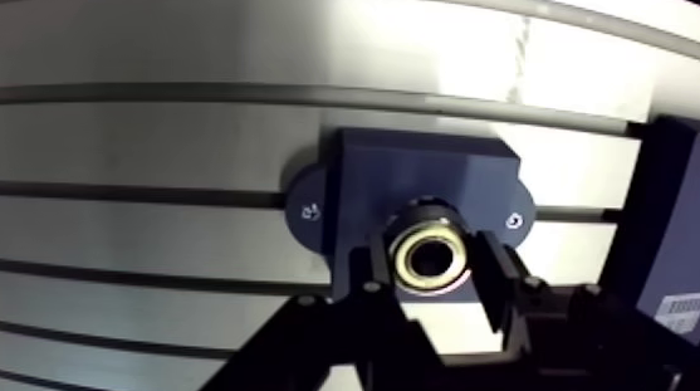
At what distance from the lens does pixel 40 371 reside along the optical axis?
26.1 cm

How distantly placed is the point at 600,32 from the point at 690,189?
0.372 feet

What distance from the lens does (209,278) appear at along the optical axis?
24.3cm

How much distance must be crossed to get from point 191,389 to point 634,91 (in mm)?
303

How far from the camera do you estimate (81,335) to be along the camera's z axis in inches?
9.89

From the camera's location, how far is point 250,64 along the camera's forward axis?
0.19 meters

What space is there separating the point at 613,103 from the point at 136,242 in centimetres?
24.7

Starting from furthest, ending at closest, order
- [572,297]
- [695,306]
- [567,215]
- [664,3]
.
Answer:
[695,306], [567,215], [664,3], [572,297]

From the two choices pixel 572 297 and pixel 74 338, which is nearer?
pixel 572 297

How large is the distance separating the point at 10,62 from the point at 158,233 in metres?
0.11

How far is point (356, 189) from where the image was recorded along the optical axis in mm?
193

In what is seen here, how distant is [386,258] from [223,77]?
102mm

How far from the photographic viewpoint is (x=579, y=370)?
0.09 metres

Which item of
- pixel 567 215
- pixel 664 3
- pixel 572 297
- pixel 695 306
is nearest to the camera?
pixel 572 297

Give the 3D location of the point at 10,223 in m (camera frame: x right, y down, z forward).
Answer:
(-0.184, 0.014, 0.215)

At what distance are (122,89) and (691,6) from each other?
28.3 cm

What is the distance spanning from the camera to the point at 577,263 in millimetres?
249

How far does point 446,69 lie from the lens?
0.20 m

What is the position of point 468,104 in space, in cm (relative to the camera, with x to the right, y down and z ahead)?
(5.4, -4.1, 21.2)

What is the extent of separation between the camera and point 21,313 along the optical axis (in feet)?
0.79

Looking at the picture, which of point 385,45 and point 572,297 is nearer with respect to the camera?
point 572,297

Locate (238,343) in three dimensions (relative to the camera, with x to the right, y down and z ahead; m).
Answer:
(-0.063, 0.083, 0.256)

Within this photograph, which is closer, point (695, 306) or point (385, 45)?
point (385, 45)
